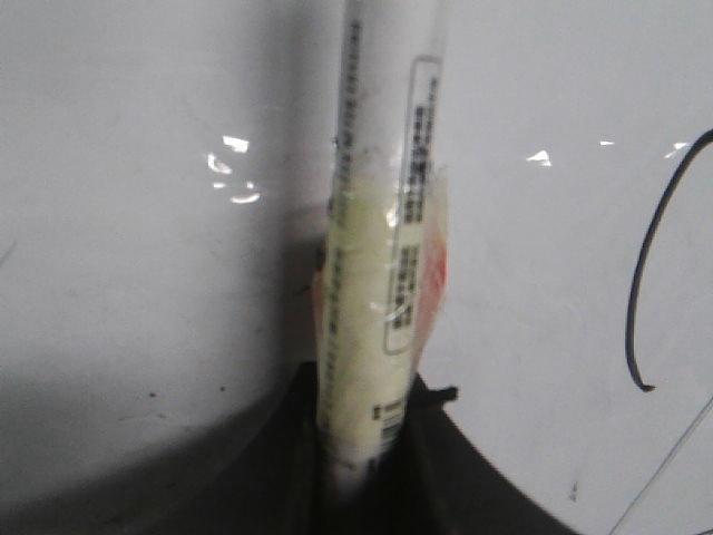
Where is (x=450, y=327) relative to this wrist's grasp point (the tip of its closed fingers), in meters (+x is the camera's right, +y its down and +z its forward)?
(0.021, -0.015, 0.005)

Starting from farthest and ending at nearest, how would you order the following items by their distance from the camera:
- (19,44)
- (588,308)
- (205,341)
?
(588,308) > (205,341) > (19,44)

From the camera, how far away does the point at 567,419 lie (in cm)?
13.8

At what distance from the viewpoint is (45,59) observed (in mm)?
83

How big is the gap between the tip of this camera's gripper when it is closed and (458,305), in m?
0.03

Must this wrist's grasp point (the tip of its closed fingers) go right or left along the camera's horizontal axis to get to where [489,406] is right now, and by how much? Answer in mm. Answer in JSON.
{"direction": "right", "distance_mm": 32}

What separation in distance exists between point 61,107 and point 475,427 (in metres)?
0.11

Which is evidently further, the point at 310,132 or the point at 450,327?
the point at 450,327

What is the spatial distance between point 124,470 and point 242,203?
59 millimetres

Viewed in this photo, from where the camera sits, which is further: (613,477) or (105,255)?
(613,477)

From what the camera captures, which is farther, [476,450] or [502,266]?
[502,266]

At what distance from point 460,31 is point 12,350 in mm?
97

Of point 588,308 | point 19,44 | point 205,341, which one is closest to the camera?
point 19,44

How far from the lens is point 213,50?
3.51 inches

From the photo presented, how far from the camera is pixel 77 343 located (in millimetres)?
99

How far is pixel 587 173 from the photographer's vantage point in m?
0.12

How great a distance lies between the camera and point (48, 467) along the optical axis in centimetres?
10.4

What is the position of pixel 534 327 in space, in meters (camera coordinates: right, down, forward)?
(0.041, 0.019, 0.127)

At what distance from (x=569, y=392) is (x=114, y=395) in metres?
0.10

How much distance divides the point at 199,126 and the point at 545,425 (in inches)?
4.18

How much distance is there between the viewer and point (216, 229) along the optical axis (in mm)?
99

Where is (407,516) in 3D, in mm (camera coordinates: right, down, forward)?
(7, 40, 82)

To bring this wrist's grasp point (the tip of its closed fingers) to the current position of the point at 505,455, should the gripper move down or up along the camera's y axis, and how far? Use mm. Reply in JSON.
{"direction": "down", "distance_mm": 18}

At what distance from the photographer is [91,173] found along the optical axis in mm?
90

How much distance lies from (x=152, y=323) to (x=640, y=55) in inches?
4.32

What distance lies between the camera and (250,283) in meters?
0.10

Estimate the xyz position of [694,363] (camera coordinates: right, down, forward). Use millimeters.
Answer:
(91, 32, 149)
